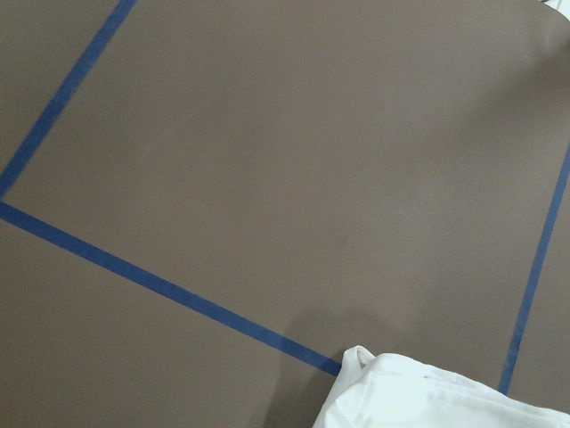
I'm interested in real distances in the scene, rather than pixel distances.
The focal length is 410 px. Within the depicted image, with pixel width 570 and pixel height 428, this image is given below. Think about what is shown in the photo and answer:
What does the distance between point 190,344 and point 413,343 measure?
170mm

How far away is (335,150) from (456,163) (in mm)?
112

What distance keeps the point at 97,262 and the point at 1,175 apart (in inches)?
3.25

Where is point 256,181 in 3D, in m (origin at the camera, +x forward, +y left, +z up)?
(0.309, 0.021, 0.026)

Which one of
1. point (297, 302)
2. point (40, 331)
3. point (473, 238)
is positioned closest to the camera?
point (40, 331)

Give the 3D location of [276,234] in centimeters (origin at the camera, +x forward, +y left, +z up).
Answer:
(30.7, 0.7, -1.4)

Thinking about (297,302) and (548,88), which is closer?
(297,302)

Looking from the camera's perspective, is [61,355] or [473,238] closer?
[61,355]

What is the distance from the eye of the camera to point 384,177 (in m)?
0.337

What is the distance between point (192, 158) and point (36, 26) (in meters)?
0.139

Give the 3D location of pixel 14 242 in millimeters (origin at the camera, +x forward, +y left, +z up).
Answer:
(263, 172, -16)

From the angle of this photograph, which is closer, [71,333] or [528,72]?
[71,333]

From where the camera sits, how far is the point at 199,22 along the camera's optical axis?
0.317 m

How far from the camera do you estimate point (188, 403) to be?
274 mm

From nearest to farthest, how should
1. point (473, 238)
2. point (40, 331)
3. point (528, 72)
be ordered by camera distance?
point (40, 331) < point (473, 238) < point (528, 72)

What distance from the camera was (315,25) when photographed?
34.2 centimetres

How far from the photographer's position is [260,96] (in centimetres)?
32.1

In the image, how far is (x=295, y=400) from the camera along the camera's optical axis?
0.293 meters

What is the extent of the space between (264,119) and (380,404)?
226mm

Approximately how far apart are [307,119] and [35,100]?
7.58 inches

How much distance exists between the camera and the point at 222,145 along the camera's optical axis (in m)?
0.307

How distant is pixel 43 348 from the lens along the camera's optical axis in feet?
0.847

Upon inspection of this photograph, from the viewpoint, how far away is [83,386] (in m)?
0.261
